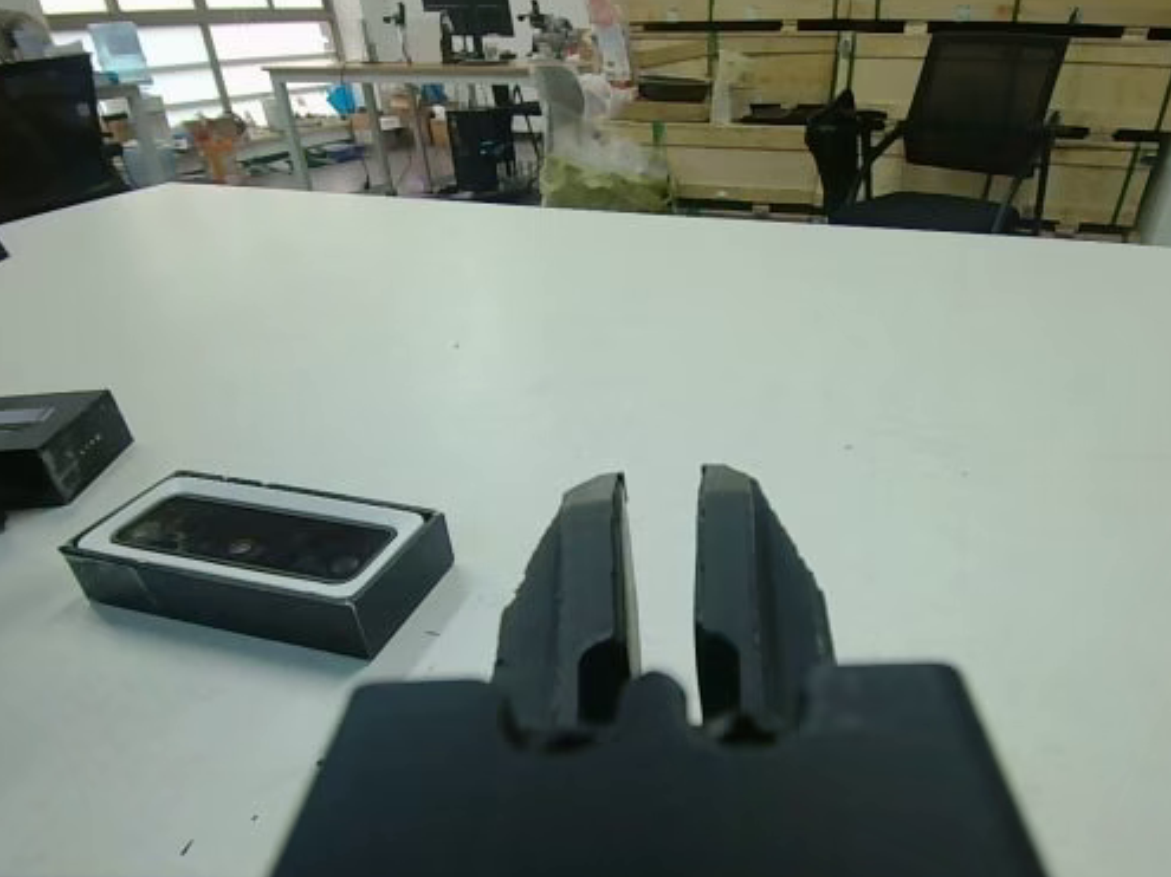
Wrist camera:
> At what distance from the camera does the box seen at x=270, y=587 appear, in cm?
19.7 centimeters.
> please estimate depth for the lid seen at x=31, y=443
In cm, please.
26.2 centimeters.
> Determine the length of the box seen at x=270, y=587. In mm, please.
109 millimeters.
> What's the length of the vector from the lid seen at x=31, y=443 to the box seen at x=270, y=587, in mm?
153 millimeters.
